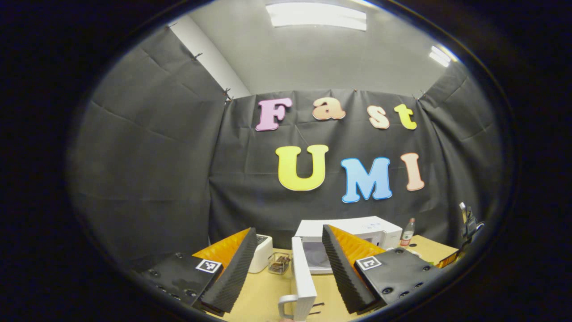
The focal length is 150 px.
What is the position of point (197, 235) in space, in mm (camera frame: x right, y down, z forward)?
(-587, 541, 688)

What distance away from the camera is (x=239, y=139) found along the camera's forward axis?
3.414ft

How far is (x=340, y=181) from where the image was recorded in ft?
2.785

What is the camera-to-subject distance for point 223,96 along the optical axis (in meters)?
1.147

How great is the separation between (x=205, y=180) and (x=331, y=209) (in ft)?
2.875

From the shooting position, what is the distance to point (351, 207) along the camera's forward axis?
789mm

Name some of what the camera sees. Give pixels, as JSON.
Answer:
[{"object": "door", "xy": [301, 277]}]

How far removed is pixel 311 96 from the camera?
3.665 ft

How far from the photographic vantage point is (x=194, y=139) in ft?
2.703

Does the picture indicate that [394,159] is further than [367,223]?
Yes

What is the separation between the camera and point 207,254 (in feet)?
0.253

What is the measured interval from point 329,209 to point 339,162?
0.354 meters

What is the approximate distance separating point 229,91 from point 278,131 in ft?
3.002

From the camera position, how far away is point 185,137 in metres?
0.750

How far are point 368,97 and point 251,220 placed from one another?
4.847 ft

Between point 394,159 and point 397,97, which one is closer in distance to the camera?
point 394,159

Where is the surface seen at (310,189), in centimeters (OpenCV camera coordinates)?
(14.7, 18.6, 86.2)

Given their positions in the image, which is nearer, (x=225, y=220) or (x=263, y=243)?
(x=263, y=243)
